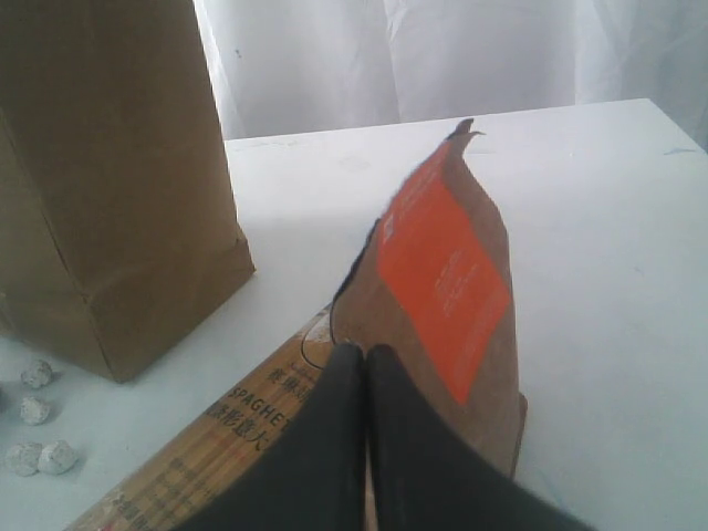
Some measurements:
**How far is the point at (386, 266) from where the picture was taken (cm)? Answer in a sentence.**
In camera coordinates, the point at (386, 266) has a depth of 15.8cm.

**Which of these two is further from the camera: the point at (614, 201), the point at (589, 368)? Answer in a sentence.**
Ranking the point at (614, 201) and the point at (589, 368) by depth, the farther comes out as the point at (614, 201).

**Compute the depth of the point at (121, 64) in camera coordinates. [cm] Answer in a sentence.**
The camera sees the point at (121, 64) at a depth of 31.0cm.

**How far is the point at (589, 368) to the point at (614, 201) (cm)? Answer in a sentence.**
The Euclidean distance from the point at (589, 368) to the point at (614, 201) measures 21.9cm.

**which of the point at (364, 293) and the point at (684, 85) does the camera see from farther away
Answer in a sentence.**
Between the point at (364, 293) and the point at (684, 85), the one lying at greater depth is the point at (684, 85).

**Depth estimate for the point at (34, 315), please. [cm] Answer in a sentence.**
The z-distance from the camera to the point at (34, 315) is 36.6cm.

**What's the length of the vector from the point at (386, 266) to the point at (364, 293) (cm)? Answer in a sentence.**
The point at (364, 293) lies at a distance from the point at (386, 266) of about 1.3cm.

